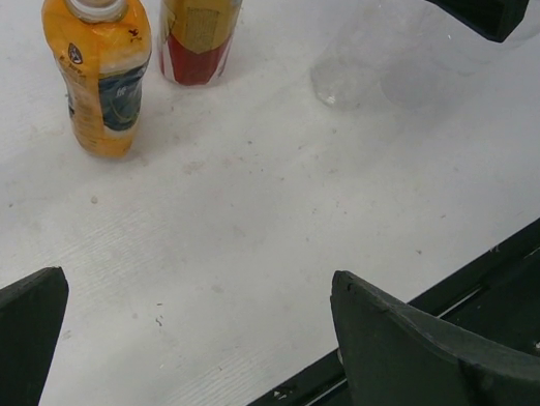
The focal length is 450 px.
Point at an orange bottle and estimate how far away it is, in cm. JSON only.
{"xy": [94, 20], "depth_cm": 24.9}
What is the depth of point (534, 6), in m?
0.329
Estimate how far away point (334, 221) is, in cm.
46.2
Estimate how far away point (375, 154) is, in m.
0.482
